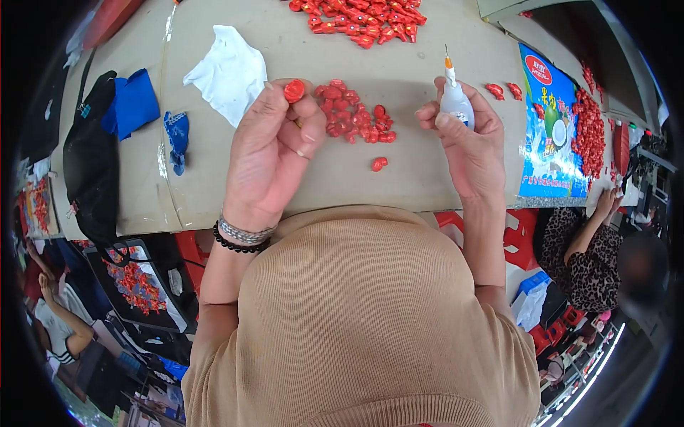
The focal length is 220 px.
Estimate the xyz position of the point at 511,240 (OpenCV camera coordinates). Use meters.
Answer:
(1.017, 0.105, 1.104)

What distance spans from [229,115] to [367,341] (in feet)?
0.848

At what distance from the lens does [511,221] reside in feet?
3.712

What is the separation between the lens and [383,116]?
0.223 meters

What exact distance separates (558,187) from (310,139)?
52.9 cm

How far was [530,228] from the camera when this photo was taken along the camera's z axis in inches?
30.06

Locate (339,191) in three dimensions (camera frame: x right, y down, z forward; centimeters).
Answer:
(-1.2, -4.0, 26.4)

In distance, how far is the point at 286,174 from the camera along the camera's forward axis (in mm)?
186

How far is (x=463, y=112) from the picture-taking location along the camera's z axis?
0.535 ft

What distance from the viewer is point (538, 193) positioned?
31.5 cm

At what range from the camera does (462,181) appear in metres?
0.215

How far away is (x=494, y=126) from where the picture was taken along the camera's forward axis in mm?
166

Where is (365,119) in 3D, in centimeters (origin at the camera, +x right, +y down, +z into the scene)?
(1.6, -10.9, 21.1)

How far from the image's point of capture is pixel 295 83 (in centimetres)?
13.6

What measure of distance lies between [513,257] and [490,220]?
94.9 centimetres

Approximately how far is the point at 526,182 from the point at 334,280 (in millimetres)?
376

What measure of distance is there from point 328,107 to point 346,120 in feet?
0.080
